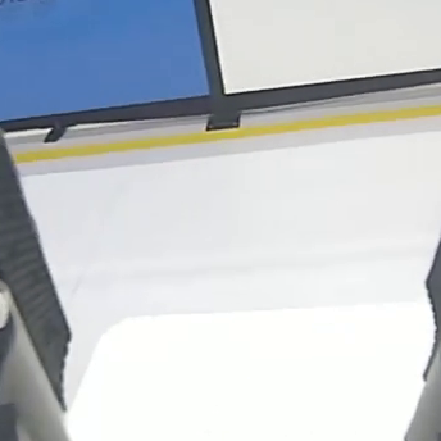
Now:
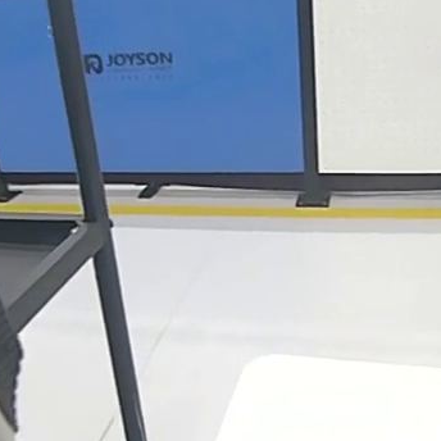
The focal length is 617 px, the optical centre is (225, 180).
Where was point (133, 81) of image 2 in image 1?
[16, 20]
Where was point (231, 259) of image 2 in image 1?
[146, 192]
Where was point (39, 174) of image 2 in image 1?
out of view
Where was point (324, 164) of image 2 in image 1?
[229, 84]
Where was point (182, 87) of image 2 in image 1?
[75, 20]
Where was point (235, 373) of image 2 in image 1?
[154, 306]
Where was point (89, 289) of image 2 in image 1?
hidden
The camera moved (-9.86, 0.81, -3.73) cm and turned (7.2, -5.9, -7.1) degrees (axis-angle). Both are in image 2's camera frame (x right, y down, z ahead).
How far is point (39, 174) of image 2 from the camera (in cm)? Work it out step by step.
In image 1: out of view, so can't triangulate
Depth by eye ~ 287.5 cm
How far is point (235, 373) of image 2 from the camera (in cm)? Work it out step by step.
In image 1: (154, 306)
Lens distortion: small
Without the rotation = (154, 306) rotated by (-7.2, 5.9, 7.1) degrees = (196, 382)
Disparity in x = 196 - 235 = -39 px
Pixels from centre = 196 - 225 = -29 px
Depth = (focal length * move right - pixels from centre * move ahead) / disparity = (617 * (-9.86) - (-29) * (-3.73)) / (-39) = (-6083.62 - 108.17) / (-39) = -6191.79 / (-39) = 158.8 cm
